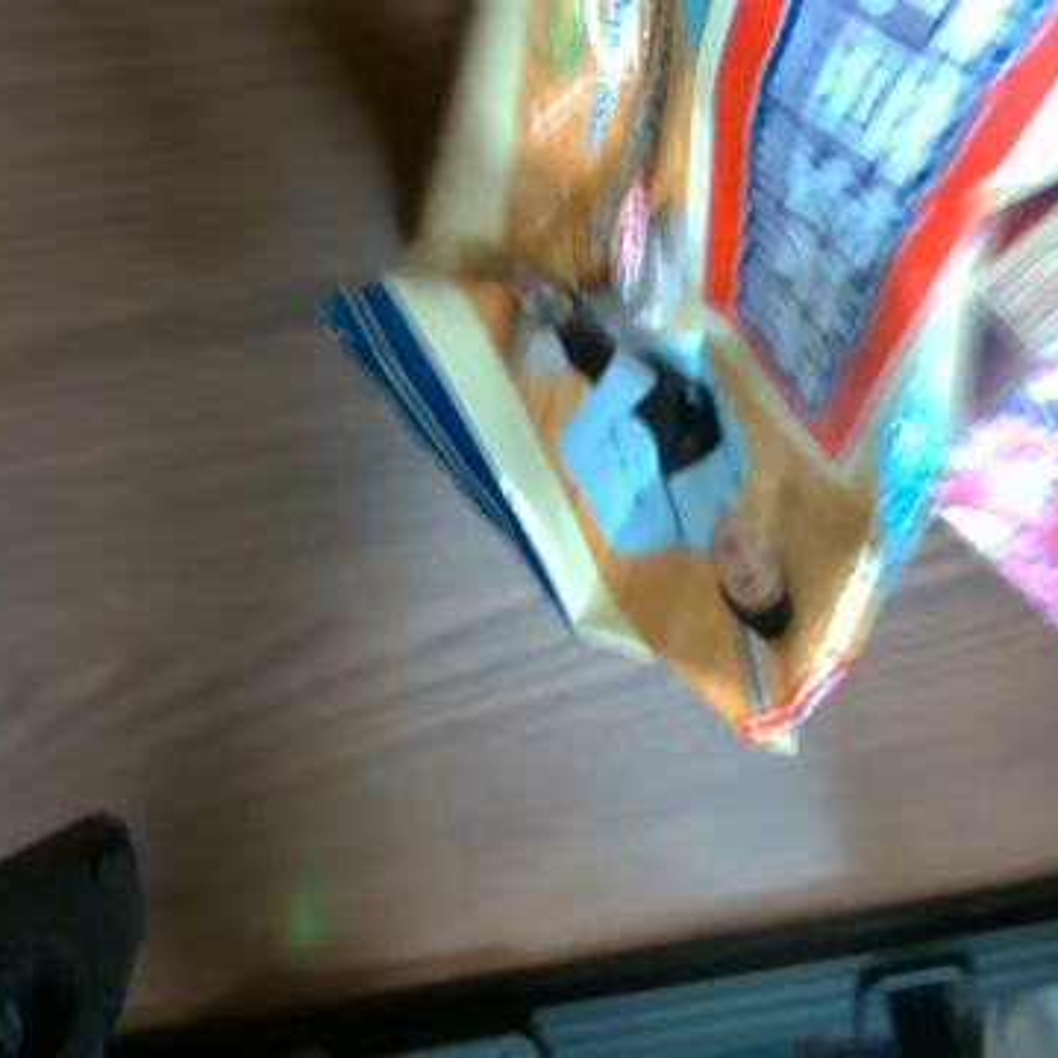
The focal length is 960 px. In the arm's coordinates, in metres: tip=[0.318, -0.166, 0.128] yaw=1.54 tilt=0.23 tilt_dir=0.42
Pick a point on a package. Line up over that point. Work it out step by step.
Package: at (656, 336)
Where the gripper would land: (570, 413)
Gap right in the picture ~ 0.018 m
Gap up in the picture ~ 0.004 m
Picture right, in the arm's axes = (cos(yaw), sin(yaw)) = (cos(1.54), sin(1.54)) = (0.031, 1.000)
Picture up, in the arm's axes = (-sin(yaw), cos(yaw)) = (-1.000, 0.031)
Move = gap right * picture right + gap up * picture up = 0.018 * (0.031, 1.000) + 0.004 * (-1.000, 0.031) = (-0.003, 0.018) m
Target = tip + move = (0.318, -0.166) + (-0.003, 0.018) = (0.315, -0.148) m
Length of the move = sqrt((-0.003)**2 + 0.018**2) = 0.018 m
Lined up already (within 0.02 m)? 0.018 < 0.02, so yes
